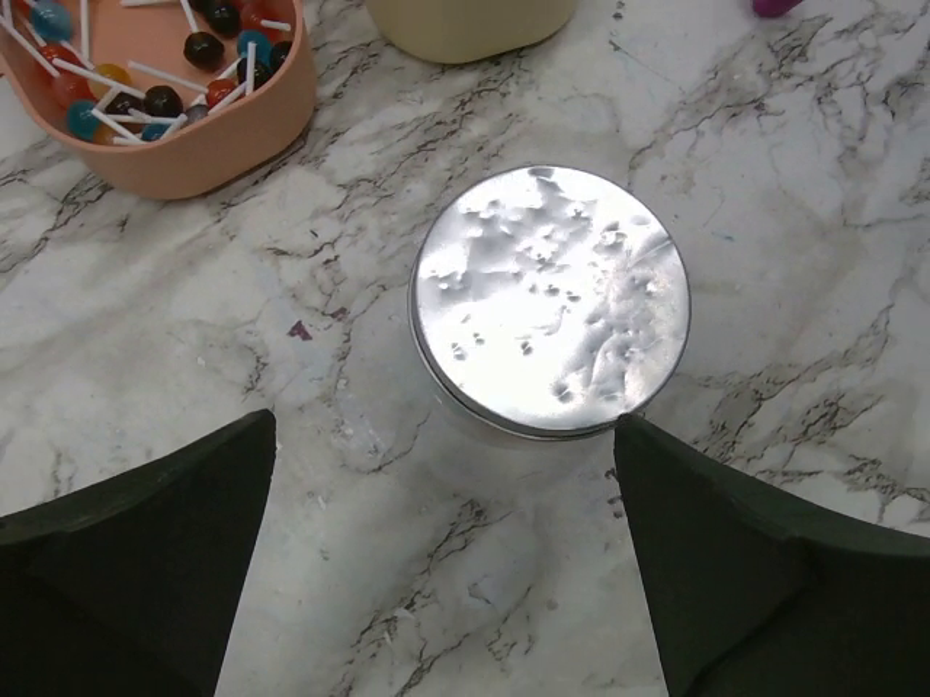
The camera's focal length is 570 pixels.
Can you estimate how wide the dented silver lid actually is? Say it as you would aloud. eight centimetres
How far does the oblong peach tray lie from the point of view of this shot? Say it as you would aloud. twenty-one centimetres
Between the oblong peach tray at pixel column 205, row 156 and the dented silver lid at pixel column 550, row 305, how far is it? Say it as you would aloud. fourteen centimetres
